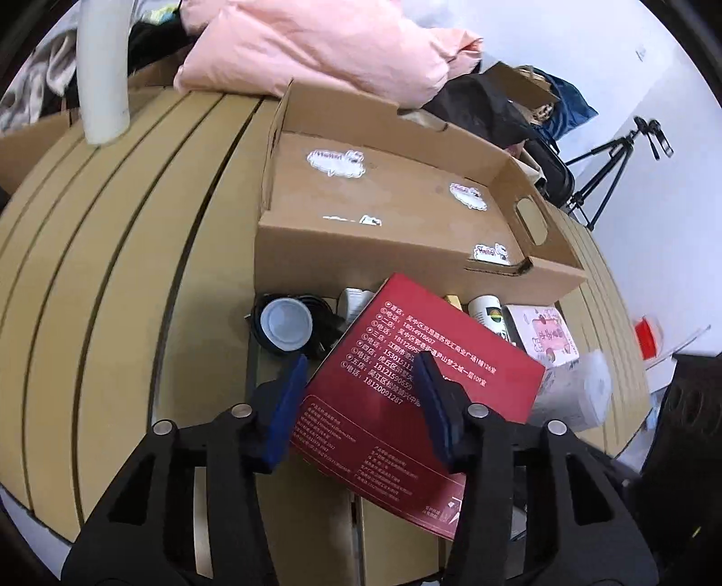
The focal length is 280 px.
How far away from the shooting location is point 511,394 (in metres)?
0.121

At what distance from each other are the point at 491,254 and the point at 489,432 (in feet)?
0.840

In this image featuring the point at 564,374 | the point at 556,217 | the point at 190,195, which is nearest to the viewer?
the point at 564,374

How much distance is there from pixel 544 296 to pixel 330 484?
0.261 m

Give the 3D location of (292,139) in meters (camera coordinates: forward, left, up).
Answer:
(0.266, 0.072, 0.162)

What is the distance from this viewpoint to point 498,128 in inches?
15.95

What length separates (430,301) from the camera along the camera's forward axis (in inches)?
5.74

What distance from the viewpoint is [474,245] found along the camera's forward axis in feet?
0.912

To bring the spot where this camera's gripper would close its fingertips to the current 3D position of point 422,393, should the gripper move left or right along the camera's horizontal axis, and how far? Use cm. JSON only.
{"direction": "right", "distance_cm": 2.5}

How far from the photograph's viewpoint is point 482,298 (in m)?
0.213

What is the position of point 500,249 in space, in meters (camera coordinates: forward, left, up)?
(0.294, -0.166, 0.045)

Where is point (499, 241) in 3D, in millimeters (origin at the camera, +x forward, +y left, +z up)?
(302, -170, 55)

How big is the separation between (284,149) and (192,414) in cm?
24.8

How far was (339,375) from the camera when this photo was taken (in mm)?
121

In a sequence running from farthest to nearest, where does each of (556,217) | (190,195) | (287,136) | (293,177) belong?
(556,217), (287,136), (293,177), (190,195)

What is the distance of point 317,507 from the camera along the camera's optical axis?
118 millimetres

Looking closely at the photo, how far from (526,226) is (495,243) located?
62mm

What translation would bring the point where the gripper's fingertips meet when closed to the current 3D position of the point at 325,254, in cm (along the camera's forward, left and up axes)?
(1.1, 1.7, 5.2)

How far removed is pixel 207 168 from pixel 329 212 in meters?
0.124

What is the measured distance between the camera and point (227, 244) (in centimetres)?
18.2

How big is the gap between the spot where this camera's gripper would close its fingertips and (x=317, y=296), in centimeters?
6.5

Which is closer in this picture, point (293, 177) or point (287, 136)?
point (293, 177)

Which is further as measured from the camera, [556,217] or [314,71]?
[556,217]

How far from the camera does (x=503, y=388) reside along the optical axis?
4.82 inches

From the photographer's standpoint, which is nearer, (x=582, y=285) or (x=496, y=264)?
(x=496, y=264)

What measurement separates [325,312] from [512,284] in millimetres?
155

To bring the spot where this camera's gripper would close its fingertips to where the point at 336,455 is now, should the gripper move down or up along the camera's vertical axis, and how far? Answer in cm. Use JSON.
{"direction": "down", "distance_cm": 3.7}
